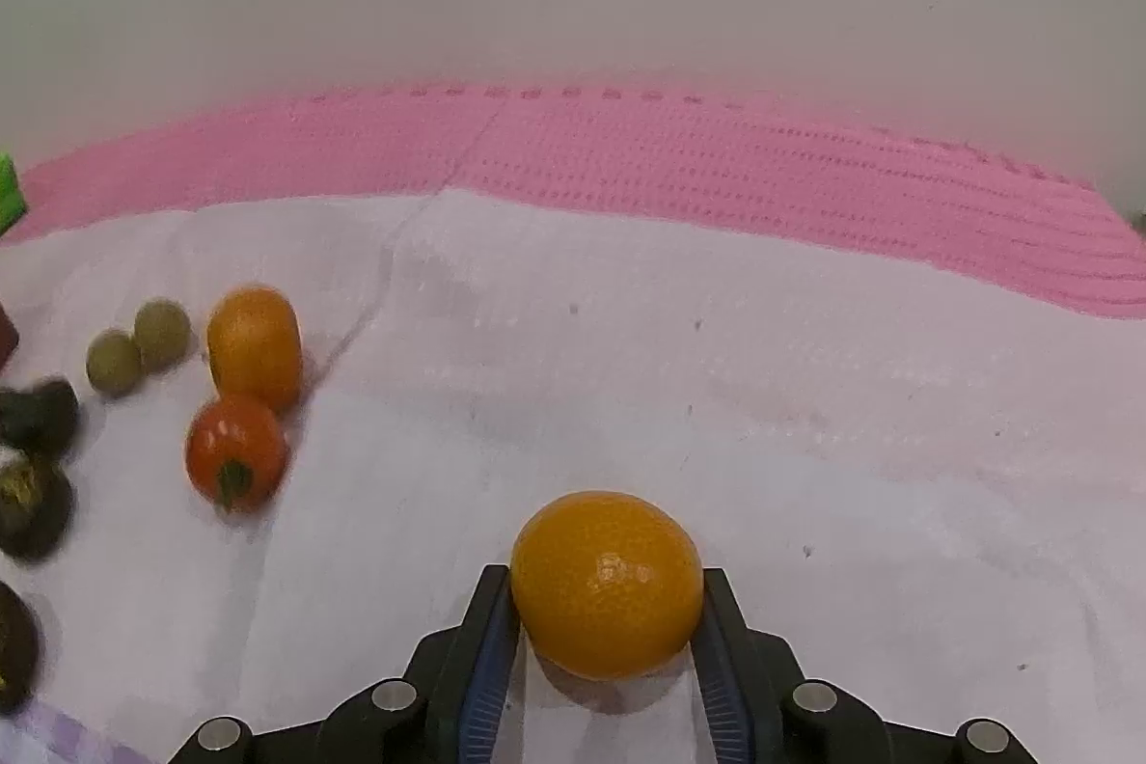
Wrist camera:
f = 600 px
Input: If this photo were rotated 180 degrees, which would then sit nearer the top edge, the orange near (606,570) or the tomato near (236,449)?
A. the orange
B. the tomato
Output: A
Input: If I nudge the orange near (606,570) away from the tomato near (236,449), which way does it travel in the photo, left or right?
A. right
B. left
Output: A
